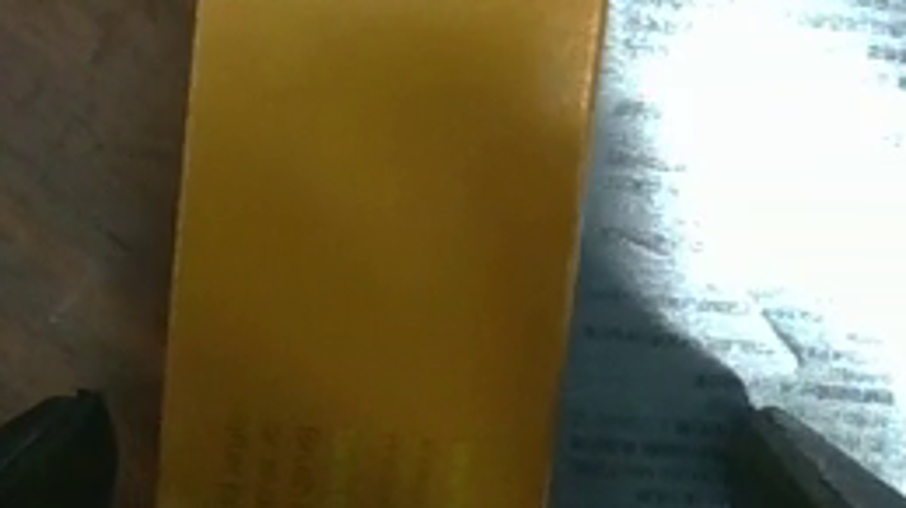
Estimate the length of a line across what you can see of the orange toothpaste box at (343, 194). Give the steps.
Actual span ≈ 3.7 cm
Endpoints: (183, 180), (577, 215)
Span in pixels = √((577 - 183)² + (215 - 180)²) = 396 px
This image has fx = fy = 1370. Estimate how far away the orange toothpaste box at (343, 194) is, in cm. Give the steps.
Depth = focal length × actual span / span in pixels = 1370 × 3.7 / 396 = 12.8 cm
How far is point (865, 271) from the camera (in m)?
0.149
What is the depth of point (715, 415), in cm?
15.0
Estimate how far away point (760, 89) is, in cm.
14.5
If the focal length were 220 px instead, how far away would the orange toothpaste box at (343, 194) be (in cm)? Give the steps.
Depth = focal length × actual span / span in pixels = 220 × 3.7 / 396 = 2.1 cm
